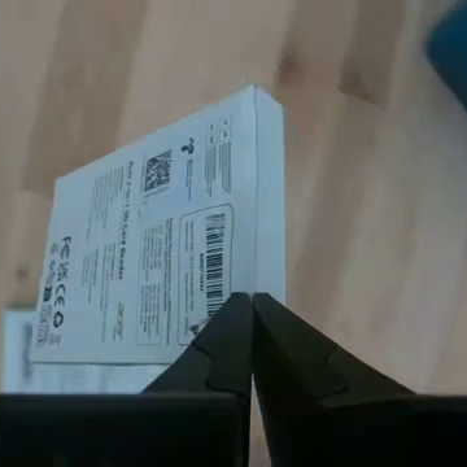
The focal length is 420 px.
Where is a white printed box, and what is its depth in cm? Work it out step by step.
Pixel: (166, 231)
Endpoints: (158, 131), (158, 362)
Span in the image = 362 − 131 = 231 px
Physical span ≈ 8.1 cm
Depth = focal length × physical span ÷ span in the image = 420 × 8.1 ÷ 231 = 14.7 cm
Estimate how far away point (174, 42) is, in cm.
25.7
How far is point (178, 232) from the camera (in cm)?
13.5
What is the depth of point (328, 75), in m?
0.279
